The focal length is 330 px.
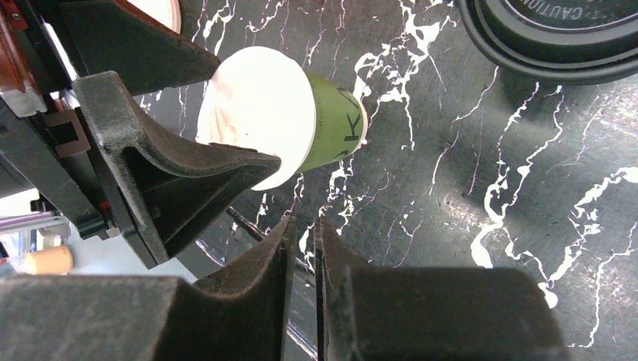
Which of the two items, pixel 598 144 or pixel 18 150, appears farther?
pixel 598 144

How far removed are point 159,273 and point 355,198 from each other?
383 millimetres

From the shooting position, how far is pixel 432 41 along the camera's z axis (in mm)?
246

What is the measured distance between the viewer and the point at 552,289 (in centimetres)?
22.3

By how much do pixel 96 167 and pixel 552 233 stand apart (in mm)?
263

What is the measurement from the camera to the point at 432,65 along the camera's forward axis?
0.249 m

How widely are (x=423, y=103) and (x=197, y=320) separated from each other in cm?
24.7

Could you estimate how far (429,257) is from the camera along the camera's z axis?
0.882 feet

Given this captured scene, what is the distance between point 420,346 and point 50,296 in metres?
0.036

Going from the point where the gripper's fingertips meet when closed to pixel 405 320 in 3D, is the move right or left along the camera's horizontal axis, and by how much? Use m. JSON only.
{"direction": "right", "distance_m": 0.016}

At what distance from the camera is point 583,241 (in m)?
0.210

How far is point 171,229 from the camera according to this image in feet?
0.464

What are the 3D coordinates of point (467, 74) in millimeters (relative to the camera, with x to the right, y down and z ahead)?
(108, -80, 236)

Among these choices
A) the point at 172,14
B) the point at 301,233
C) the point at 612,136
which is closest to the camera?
the point at 612,136

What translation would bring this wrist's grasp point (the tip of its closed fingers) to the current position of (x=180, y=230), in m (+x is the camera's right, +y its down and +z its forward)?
(-0.059, 0.005, 0.008)

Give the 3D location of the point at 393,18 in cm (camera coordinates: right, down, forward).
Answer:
(5.9, -13.3, 26.1)

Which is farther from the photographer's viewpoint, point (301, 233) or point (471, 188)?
point (301, 233)

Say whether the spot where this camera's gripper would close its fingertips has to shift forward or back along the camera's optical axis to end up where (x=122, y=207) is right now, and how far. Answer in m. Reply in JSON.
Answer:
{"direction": "back", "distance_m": 0.034}

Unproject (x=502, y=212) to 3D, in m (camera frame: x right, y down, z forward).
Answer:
(0.132, 0.021, 0.234)

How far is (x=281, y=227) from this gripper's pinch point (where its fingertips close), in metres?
0.023

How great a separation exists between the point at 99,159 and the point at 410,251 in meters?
0.234

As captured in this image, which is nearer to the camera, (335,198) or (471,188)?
(471,188)

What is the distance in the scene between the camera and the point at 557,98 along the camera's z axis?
208 millimetres

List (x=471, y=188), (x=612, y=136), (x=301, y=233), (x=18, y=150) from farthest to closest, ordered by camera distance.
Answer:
(x=301, y=233), (x=471, y=188), (x=612, y=136), (x=18, y=150)

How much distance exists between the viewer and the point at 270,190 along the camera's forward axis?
0.360m

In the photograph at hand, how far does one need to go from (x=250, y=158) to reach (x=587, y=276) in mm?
227

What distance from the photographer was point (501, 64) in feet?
0.431
